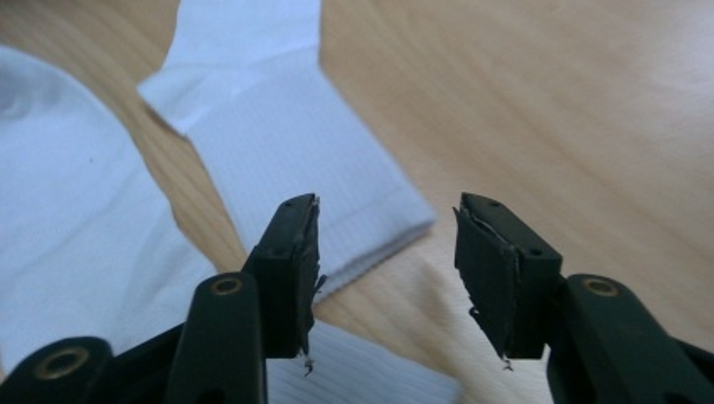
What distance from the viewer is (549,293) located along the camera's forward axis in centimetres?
7.0

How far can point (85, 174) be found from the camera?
0.558 ft

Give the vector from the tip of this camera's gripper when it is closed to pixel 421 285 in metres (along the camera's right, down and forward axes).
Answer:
(0.016, 0.026, 0.028)

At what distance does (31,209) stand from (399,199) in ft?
0.55

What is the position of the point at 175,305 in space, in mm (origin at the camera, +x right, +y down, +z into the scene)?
(-70, 40, 141)

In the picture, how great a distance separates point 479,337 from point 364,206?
2.62 inches

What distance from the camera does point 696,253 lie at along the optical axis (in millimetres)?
137

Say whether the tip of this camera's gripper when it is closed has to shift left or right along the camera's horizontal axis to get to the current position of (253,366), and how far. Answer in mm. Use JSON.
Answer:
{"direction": "left", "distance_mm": 23}

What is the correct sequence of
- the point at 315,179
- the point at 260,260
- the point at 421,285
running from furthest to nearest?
1. the point at 315,179
2. the point at 421,285
3. the point at 260,260

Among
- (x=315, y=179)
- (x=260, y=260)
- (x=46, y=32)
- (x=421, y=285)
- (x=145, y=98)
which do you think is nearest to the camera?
(x=260, y=260)

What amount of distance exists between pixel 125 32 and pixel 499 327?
240 millimetres

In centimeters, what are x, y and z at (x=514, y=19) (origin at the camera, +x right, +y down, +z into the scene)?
(8.1, -9.4, 18.7)

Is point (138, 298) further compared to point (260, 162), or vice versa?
point (260, 162)

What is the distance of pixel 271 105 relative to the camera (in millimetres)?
178

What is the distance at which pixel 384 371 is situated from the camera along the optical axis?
0.428ft

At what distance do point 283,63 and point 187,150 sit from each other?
6.5 cm

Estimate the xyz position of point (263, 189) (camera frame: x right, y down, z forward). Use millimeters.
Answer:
(-41, -5, 161)

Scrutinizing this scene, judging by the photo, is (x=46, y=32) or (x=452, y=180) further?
(x=46, y=32)

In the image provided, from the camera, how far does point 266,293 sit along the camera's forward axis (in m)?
0.07

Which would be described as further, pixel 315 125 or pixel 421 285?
pixel 315 125

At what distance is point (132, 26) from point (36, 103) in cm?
6.6

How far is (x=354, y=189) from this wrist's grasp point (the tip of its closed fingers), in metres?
0.05

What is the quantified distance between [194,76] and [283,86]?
0.161ft

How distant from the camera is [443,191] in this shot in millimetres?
154

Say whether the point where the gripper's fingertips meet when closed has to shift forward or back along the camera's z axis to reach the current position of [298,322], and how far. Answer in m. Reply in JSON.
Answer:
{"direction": "back", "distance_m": 0.037}

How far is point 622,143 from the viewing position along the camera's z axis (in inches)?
6.13

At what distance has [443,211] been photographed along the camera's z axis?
15.1 cm
